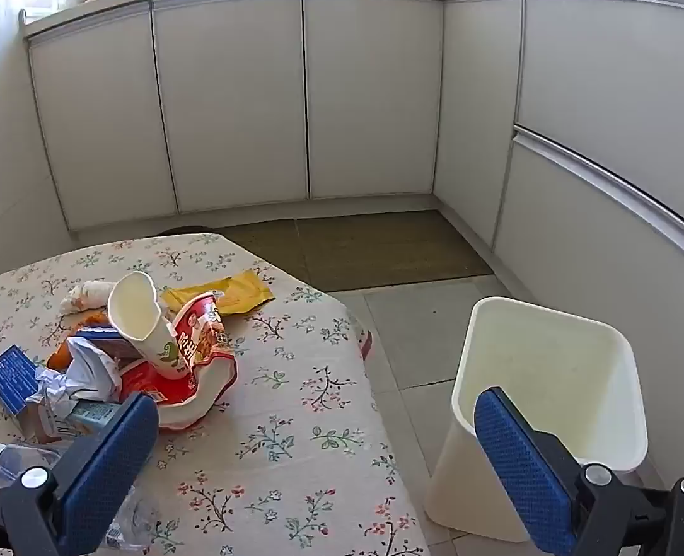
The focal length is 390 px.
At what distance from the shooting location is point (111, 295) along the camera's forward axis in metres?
0.293

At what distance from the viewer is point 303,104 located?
99.9 cm

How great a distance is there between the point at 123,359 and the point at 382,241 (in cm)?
89.3

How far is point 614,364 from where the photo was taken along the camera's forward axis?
40.5cm

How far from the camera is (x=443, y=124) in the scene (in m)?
1.076

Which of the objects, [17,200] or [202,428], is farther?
[17,200]

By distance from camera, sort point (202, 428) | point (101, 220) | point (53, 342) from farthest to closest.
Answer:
point (101, 220) > point (53, 342) > point (202, 428)

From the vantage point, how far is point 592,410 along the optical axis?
0.428 m

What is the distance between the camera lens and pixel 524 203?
0.760 meters

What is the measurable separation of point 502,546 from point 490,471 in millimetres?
232

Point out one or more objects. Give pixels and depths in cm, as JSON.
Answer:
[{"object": "floral table", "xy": [299, 474], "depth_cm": 28.2}]

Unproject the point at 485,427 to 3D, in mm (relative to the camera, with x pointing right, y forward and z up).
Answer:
(42, 101, -43)

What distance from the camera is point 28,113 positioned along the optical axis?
758 millimetres

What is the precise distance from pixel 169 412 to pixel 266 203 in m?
0.935

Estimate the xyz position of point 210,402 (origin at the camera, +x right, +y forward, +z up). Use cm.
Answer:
(-11.3, 31.2, -10.8)

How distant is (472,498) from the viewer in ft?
1.246

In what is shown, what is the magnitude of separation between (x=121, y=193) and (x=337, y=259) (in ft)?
2.242
